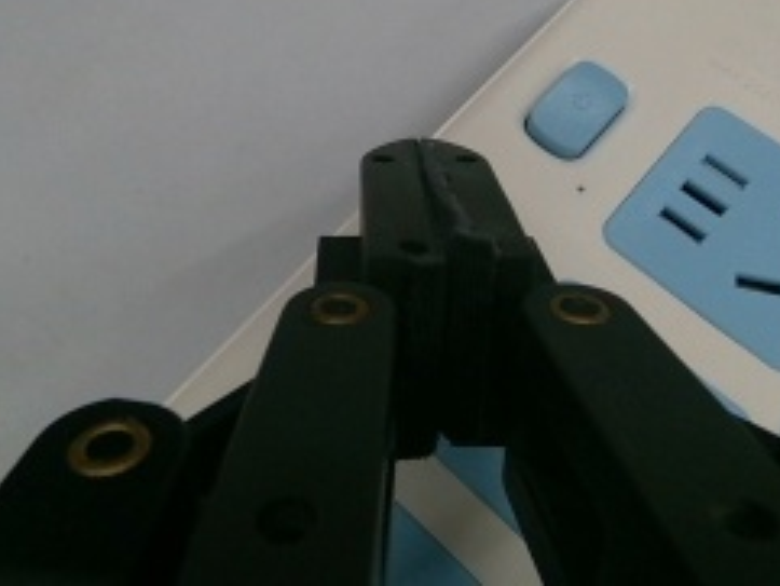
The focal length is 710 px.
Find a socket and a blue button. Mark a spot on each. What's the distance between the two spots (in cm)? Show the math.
Socket: pixel (752, 234), depth: about 11.0 cm
Blue button: pixel (577, 108), depth: about 11.9 cm
Offset across the image: about 3.3 cm
Depth offset = 11.9 - 11.0 = 0.9 cm
Total distance = sqrt(offset across the image^2 + depth offset^2) = sqrt(3.3^2 + 0.9^2) = 3.4 cm
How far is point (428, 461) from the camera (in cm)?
9.7
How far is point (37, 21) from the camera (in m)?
0.17
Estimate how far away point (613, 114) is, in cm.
11.9
